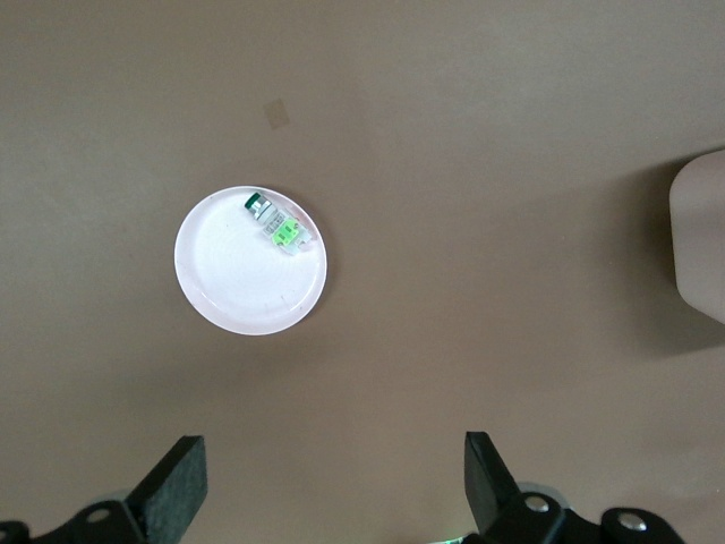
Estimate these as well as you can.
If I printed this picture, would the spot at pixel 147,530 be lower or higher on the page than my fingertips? The spot at pixel 147,530 is lower in the picture.
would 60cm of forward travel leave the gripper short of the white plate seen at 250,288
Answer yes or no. No
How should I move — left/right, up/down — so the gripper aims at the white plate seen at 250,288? Correction is 13.7cm left and 1.3cm up.
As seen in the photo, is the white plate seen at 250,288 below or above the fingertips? The white plate seen at 250,288 appears above the fingertips in the photo.
